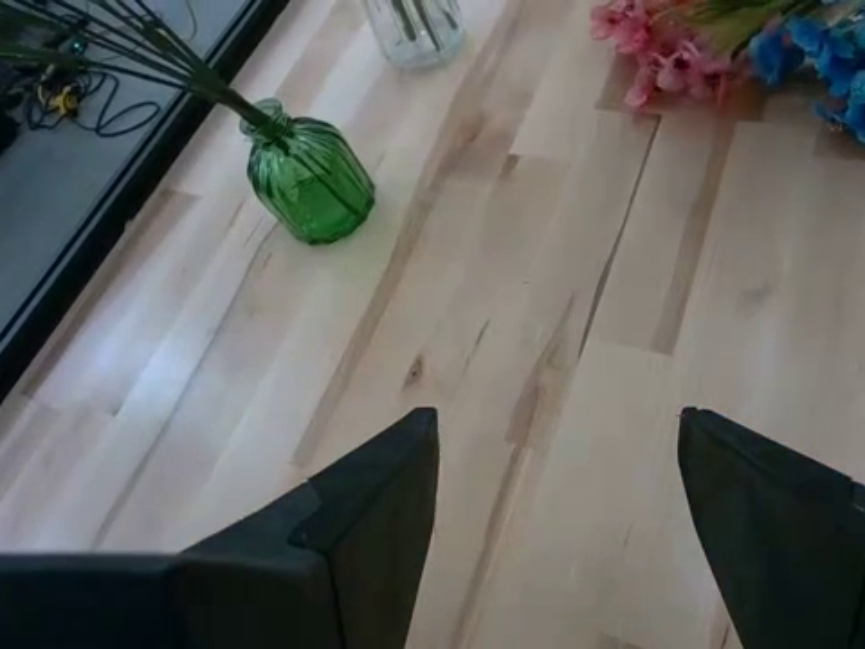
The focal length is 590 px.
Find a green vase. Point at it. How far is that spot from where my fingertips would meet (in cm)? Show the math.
Where the fingertips would meet: pixel (562, 431), depth ≈ 11.0 cm
Green vase: pixel (309, 177), depth ≈ 34.0 cm
Ahead = object depth - fingertip depth = 34.0 - 11.0 = 23.0 cm
Right of the fingertips ≈ -12.6 cm
Down from the fingertips ≈ -10.8 cm
Straight-line distance = √(ahead² + right² + down²) = √(23.0² + (-12.6)² + (-10.8)²) = 28.4 cm
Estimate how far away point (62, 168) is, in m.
1.992
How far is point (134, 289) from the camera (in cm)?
40.0
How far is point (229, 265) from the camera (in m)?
0.388
